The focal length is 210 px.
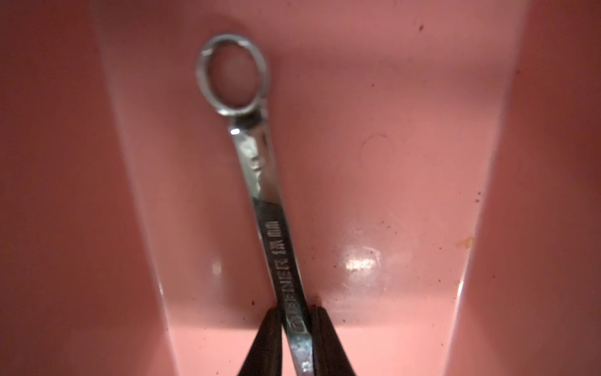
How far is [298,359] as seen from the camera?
0.092m

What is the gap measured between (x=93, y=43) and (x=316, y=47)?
65mm

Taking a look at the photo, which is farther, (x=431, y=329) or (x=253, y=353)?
(x=431, y=329)

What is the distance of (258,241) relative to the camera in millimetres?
81

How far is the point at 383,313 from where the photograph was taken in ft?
0.304

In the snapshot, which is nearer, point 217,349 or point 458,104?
point 458,104

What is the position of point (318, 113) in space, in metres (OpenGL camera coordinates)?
(0.006, 0.023, -0.071)

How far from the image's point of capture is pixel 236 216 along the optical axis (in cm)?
7.8

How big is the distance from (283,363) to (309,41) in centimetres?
12.1

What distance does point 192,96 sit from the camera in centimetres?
6.8

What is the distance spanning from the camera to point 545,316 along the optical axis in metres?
0.067

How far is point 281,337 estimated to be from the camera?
0.270 ft

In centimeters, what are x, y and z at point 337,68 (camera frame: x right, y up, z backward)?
(1.1, 3.5, -6.8)

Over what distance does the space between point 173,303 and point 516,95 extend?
14.3 cm

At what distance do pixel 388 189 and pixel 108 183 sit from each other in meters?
0.094

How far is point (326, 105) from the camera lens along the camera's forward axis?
0.071 m

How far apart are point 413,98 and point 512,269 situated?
0.066 metres

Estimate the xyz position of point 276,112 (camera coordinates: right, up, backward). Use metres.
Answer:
(-0.008, 0.023, -0.070)

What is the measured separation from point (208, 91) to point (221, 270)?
0.061m

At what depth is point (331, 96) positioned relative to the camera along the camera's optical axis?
0.230 ft
